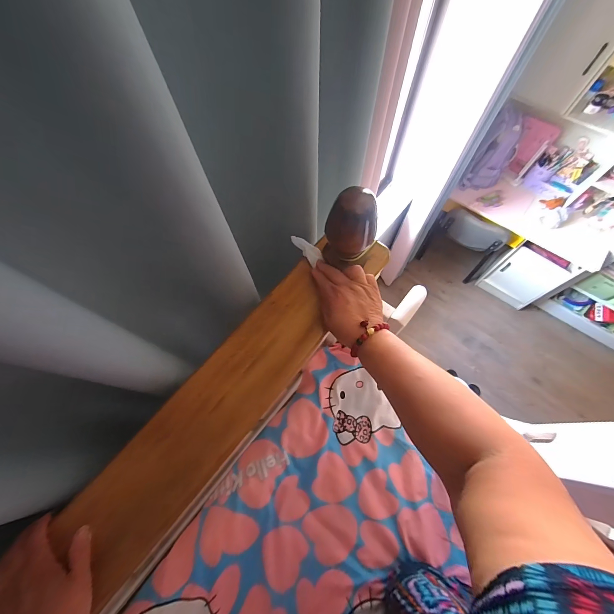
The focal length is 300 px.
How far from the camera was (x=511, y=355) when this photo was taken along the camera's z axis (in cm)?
242.2

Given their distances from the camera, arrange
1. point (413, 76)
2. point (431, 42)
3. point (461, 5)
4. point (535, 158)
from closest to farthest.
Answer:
1. point (461, 5)
2. point (431, 42)
3. point (413, 76)
4. point (535, 158)

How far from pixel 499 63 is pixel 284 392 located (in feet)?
4.38

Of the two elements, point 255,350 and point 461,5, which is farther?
point 461,5

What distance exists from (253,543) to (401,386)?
0.54m

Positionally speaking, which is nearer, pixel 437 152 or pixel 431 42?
pixel 431 42

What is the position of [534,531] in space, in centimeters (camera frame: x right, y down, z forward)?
(14.9, 14.7, 19.9)

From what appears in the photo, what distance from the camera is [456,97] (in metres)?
1.21

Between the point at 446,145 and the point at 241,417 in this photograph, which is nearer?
the point at 241,417

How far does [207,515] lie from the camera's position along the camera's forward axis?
0.64 m

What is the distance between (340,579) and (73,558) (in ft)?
1.76

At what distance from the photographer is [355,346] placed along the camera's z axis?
392 mm

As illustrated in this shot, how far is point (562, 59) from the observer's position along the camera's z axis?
4.738 feet

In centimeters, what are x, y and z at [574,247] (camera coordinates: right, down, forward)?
(176.6, -40.0, 198.5)

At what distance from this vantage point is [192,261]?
0.36 m

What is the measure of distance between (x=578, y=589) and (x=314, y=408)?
0.56 metres

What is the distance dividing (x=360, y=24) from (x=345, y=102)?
82mm

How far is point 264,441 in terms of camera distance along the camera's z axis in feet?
2.25

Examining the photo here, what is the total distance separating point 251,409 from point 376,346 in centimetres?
18.6

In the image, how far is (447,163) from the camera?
4.751 feet

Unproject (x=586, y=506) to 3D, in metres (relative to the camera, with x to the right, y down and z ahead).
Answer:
(0.580, 0.414, 0.635)

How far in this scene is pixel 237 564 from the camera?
0.61 m

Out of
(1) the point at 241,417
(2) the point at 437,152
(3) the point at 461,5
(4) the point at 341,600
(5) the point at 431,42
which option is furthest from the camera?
(2) the point at 437,152
